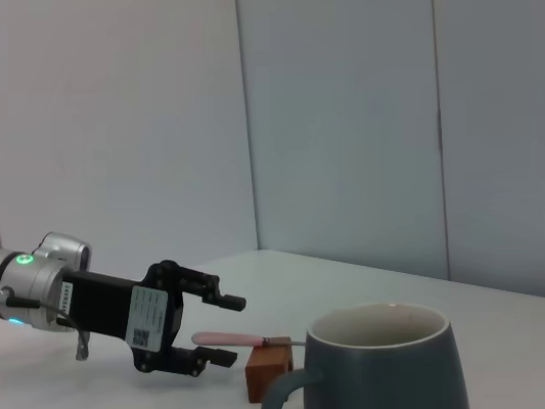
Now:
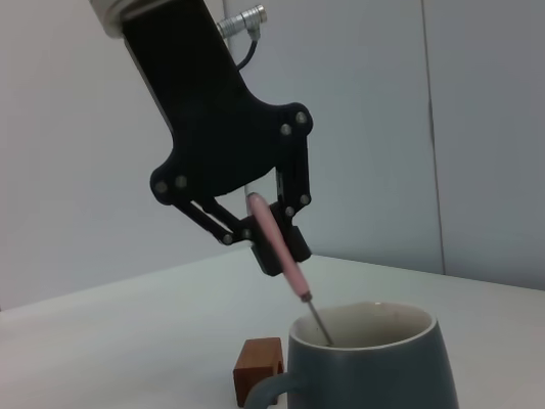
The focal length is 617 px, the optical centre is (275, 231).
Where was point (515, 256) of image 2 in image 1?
[520, 263]
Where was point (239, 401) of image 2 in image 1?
[251, 397]
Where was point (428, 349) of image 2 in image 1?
[441, 349]
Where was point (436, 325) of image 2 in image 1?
[448, 327]
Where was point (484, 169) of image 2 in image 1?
[491, 177]
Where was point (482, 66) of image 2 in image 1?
[491, 77]
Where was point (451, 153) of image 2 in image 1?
[459, 162]
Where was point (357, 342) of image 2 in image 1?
[369, 341]
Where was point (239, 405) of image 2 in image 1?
[252, 401]
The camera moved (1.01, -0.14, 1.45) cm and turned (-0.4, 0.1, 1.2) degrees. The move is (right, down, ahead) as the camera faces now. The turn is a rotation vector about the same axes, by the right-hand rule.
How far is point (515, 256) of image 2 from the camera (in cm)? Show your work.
Match in image 1: (520, 263)
Lens distortion: small
With the camera's turn undone = (520, 263) rotated by (0.4, -0.1, -1.2) degrees = (519, 254)
Shift in x = 519 − 515 = 4 px, too small to triangulate
Depth ≈ 69.1 cm
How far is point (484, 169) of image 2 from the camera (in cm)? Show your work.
Match in image 1: (491, 177)
Lens distortion: small
With the camera's turn undone = (491, 177) rotated by (0.4, -0.1, -1.2) degrees = (489, 168)
Shift in x = 489 − 484 = 5 px, too small to triangulate
Depth ≈ 69.9 cm
